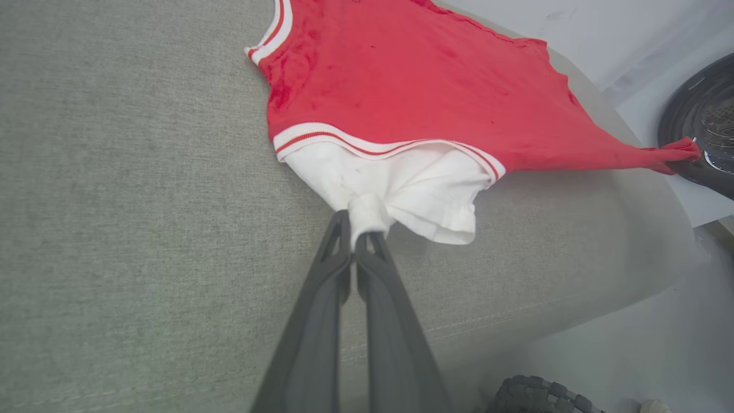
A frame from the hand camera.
Query: the depth at the point at (152, 116), in millimetres?
Result: 163 mm, roughly.
Query: the depth at the point at (506, 75), in millimetres?
Result: 354 mm, roughly.
Query: the depth at the point at (444, 209), in millimetres?
Result: 155 mm, roughly.
Query: the depth at the point at (190, 198), in millimetres?
Result: 154 mm, roughly.
Query: the depth at the point at (491, 280), in millimetres?
Result: 225 mm, roughly.
Query: the depth at the point at (185, 98), in millimetres?
Result: 176 mm, roughly.
